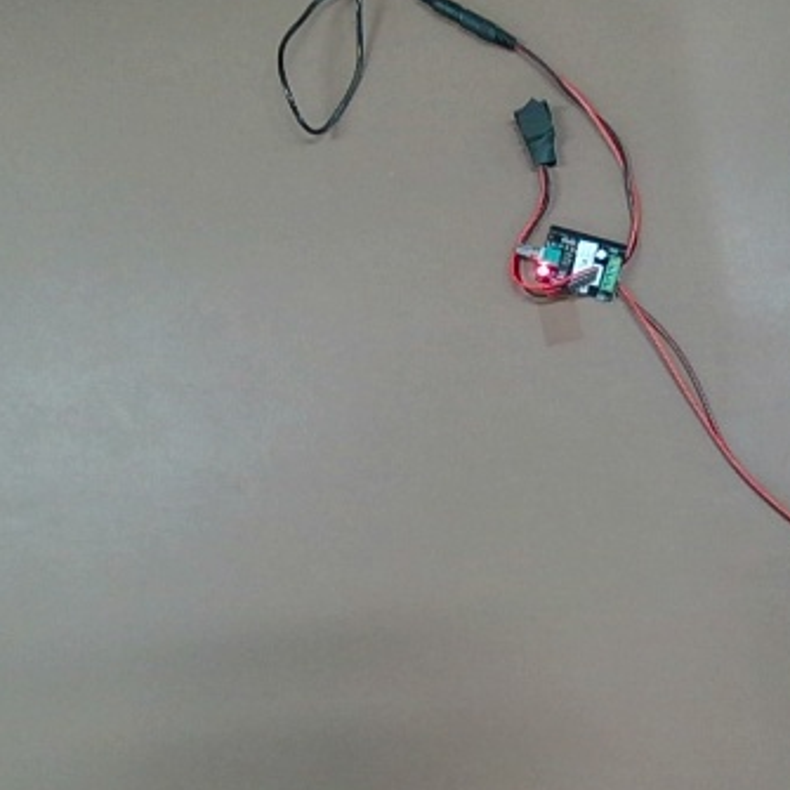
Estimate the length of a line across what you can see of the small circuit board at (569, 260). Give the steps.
True size ≈ 4.8 cm
Edges: (541, 252), (618, 274)
Apparent size = √((618 − 541)² + (274 − 252)²) = 80 px
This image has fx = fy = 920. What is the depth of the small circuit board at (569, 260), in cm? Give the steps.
Depth = focal length × true size / apparent size = 920 × 4.8 / 80 = 55.2 cm
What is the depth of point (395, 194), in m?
0.57
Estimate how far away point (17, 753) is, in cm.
63.1
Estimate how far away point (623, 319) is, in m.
0.56
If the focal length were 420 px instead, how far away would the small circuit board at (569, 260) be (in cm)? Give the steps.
Depth = focal length × true size / apparent size = 420 × 4.8 / 80 = 25.2 cm
